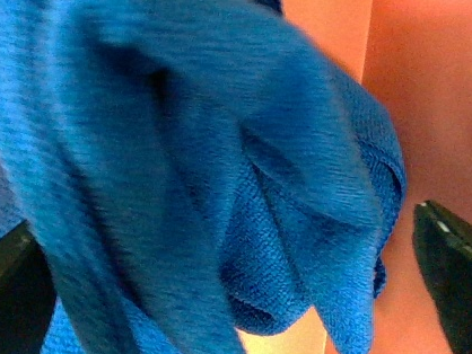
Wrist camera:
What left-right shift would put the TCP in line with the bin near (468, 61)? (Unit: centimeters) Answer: 9.4 cm to the right
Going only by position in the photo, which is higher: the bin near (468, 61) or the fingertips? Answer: the bin near (468, 61)
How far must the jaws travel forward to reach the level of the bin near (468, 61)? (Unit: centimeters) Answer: 8.0 cm
